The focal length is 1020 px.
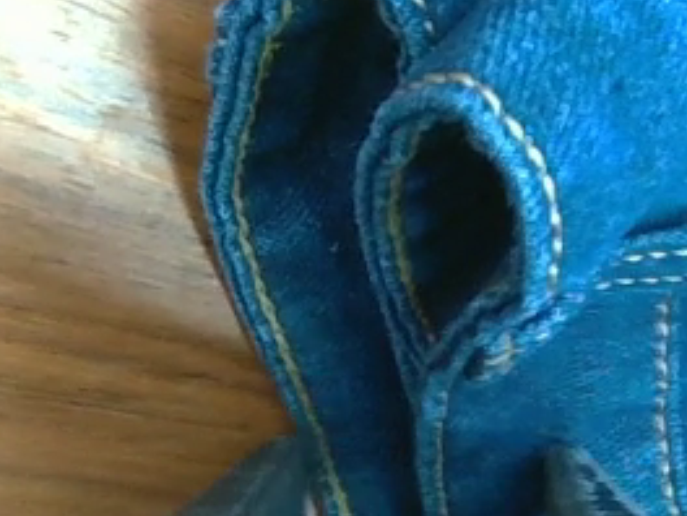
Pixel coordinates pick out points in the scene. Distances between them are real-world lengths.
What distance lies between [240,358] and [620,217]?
6.6 centimetres

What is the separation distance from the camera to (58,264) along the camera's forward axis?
132 mm

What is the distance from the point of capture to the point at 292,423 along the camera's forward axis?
15.1 centimetres

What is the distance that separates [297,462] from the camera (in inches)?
5.62

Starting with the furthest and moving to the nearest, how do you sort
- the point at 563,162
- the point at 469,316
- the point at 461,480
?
the point at 461,480
the point at 469,316
the point at 563,162

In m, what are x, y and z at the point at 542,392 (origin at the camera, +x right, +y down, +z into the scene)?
(0.027, 0.018, 0.133)

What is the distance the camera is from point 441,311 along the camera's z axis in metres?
0.118

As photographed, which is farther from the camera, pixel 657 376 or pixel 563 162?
pixel 657 376

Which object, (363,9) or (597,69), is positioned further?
(363,9)

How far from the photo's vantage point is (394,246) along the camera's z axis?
0.114m

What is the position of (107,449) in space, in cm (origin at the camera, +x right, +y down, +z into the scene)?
(-3.1, 2.6, 14.1)

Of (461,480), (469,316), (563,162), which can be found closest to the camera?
(563,162)

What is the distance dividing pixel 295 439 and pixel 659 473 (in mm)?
53

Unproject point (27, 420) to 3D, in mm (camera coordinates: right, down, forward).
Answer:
(-40, 21, 135)

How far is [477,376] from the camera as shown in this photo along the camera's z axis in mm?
119

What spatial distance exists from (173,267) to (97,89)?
0.081 feet

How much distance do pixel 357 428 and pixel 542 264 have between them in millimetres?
62

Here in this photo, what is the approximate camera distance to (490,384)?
129 millimetres

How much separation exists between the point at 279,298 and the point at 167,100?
0.096ft

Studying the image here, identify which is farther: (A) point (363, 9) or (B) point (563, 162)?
(A) point (363, 9)

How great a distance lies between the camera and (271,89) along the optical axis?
0.124m

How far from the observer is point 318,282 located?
139mm
